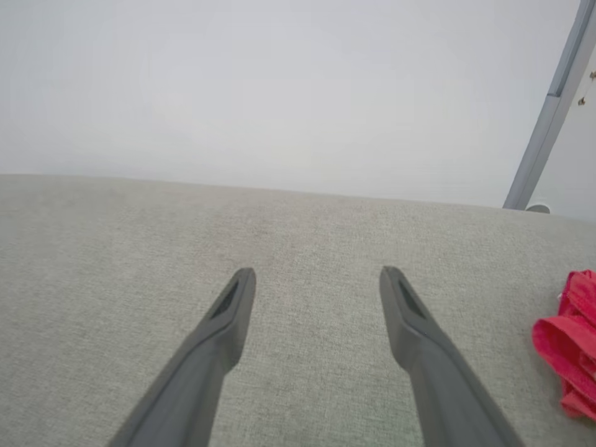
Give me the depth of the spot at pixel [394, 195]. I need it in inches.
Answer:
21.5 inches
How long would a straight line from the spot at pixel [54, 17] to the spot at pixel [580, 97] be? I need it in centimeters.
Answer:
80.3 centimeters
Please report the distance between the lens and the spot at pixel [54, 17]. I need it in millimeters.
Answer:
470 millimeters
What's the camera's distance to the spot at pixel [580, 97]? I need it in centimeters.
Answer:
40.7 centimeters
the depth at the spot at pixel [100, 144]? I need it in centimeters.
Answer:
60.5 centimeters
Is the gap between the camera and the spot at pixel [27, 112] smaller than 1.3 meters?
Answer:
yes
